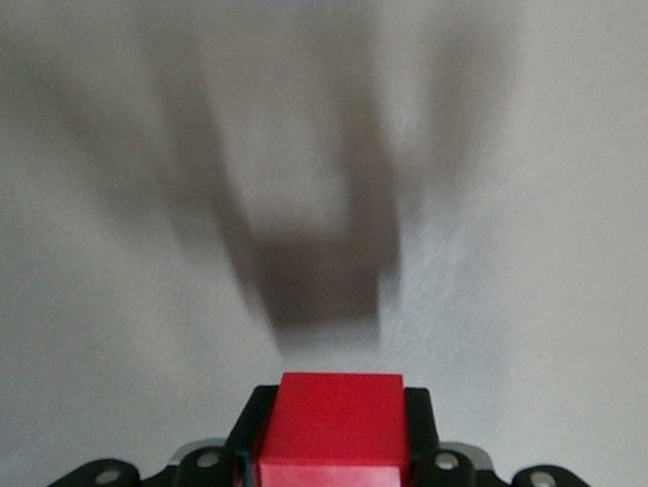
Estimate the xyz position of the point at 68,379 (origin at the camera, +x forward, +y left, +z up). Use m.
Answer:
(0.203, 0.090, -0.048)

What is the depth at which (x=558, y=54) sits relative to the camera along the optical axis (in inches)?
5.49

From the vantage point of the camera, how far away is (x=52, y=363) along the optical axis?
19.9cm

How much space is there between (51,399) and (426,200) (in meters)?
0.15

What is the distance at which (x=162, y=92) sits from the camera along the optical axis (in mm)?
151

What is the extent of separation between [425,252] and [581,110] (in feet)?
0.20

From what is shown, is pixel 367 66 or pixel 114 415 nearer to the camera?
pixel 367 66

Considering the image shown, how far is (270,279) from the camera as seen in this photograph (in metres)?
0.18

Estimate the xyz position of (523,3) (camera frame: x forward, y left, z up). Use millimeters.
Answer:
(134, -51, 61)

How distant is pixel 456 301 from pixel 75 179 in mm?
124

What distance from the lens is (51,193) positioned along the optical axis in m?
0.17

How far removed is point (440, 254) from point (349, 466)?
7.4 centimetres

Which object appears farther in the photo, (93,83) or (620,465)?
(620,465)

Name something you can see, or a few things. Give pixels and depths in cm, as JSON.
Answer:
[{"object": "red cube", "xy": [333, 460], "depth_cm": 12.8}]

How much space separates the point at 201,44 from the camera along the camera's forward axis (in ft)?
0.47

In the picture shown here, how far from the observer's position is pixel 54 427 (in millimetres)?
212

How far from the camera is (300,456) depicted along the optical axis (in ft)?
0.42
